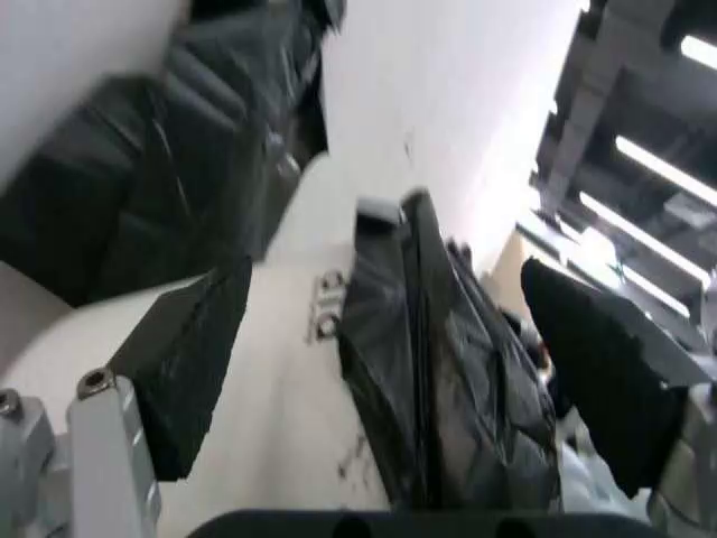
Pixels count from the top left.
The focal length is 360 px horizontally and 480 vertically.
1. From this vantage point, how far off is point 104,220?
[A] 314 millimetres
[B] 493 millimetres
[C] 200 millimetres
A
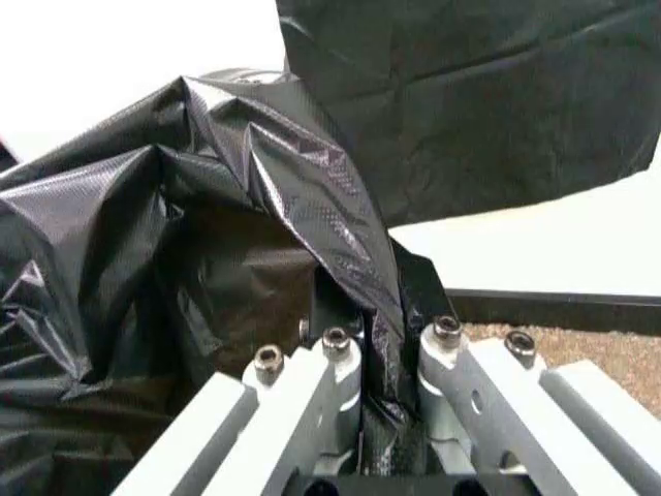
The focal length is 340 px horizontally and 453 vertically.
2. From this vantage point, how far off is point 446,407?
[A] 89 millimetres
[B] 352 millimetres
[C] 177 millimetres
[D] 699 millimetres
A
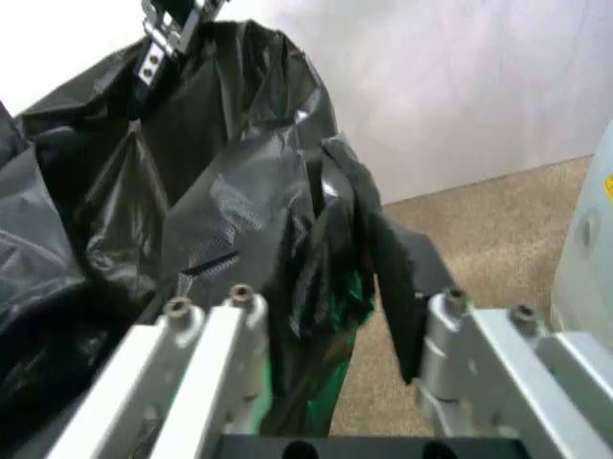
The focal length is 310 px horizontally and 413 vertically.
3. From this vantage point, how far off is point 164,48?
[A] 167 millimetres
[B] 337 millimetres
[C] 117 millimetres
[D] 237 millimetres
D
